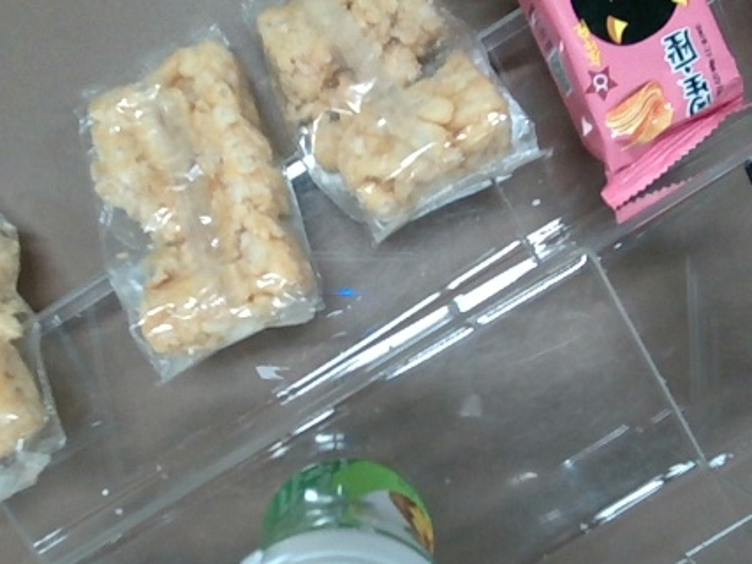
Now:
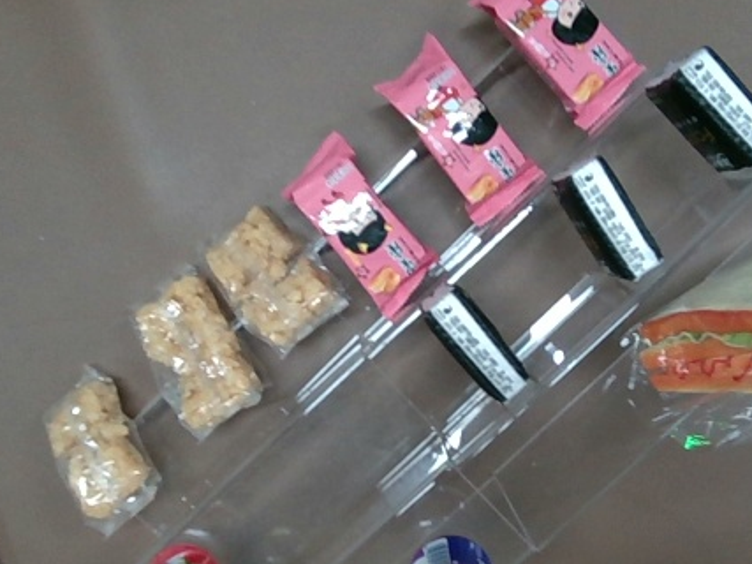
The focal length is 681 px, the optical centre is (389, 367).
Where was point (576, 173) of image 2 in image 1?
out of view
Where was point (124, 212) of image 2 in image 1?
out of view
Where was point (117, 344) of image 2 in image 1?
[42, 167]
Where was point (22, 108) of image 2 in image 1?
out of view
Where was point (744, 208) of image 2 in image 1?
out of view
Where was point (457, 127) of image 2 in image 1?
out of view
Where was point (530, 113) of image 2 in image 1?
out of view
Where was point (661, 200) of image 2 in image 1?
out of view
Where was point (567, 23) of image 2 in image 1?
out of view
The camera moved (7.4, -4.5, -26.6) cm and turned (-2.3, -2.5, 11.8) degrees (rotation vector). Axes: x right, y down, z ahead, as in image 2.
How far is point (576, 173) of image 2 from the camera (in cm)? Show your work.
Match in image 1: out of view, so can't triangulate
Estimated depth ≈ 39.1 cm
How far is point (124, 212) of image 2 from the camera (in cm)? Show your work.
Match in image 1: out of view, so can't triangulate
Estimated depth ≈ 53.3 cm
